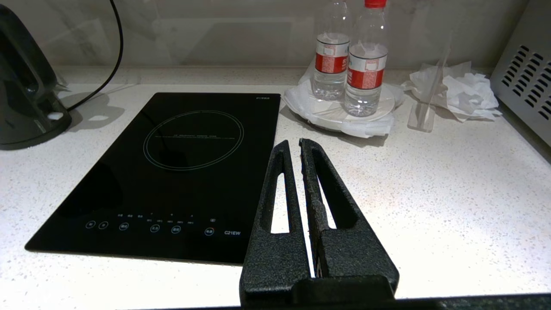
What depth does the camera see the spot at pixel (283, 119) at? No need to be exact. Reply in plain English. The spot at pixel (283, 119) sits 569 millimetres from the camera.
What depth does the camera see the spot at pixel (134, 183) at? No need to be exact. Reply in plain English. The spot at pixel (134, 183) sits 442 millimetres from the camera.
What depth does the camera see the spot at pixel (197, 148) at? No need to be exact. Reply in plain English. The spot at pixel (197, 148) sits 503 millimetres from the camera.
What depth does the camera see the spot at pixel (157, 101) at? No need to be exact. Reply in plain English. The spot at pixel (157, 101) sits 641 millimetres from the camera.
